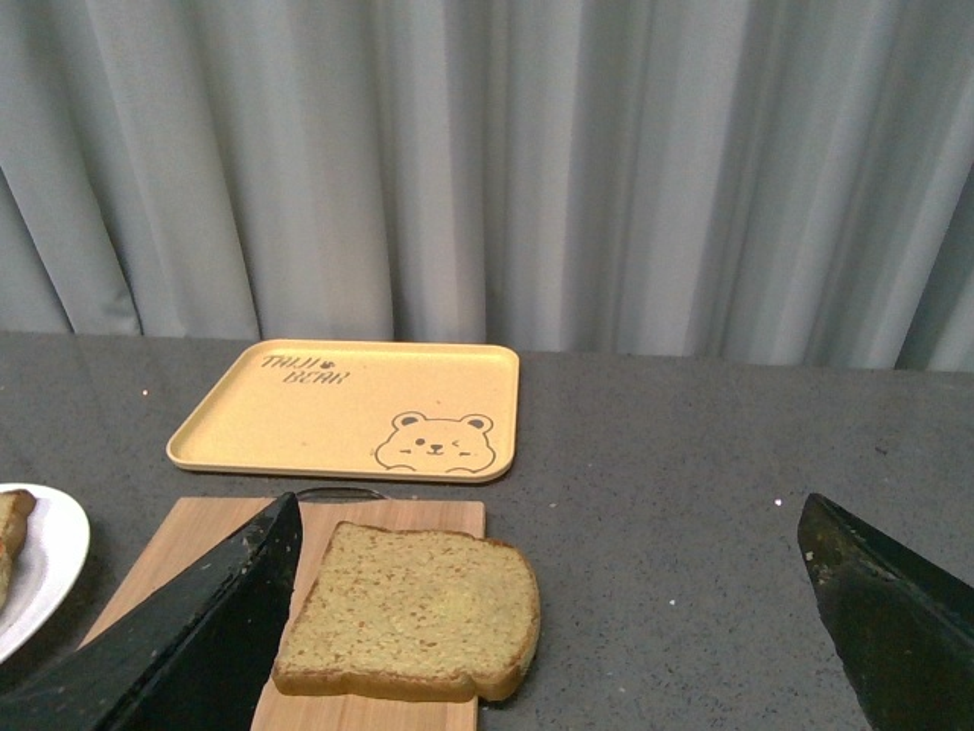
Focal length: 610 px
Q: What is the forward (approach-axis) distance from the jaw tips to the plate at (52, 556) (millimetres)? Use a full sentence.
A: Along where the gripper points, the separation between its tips and the plate at (52, 556) is 214 millimetres.
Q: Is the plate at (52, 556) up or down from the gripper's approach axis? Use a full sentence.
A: For pointing at the plate at (52, 556), the required vertical shift in the end effector's frame is down.
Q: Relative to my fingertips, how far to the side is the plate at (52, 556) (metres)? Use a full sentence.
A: The TCP must translate sideways to align with the plate at (52, 556), by 0.305 metres left.
